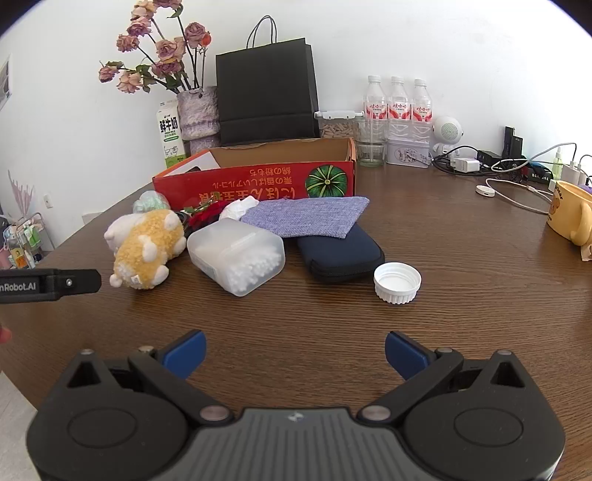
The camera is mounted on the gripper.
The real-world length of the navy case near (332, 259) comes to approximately 7cm.
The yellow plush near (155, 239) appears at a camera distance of 26cm.
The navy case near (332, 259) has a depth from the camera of 24cm.
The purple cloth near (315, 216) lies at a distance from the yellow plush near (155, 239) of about 17cm.
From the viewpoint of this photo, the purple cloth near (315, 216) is 30cm away.
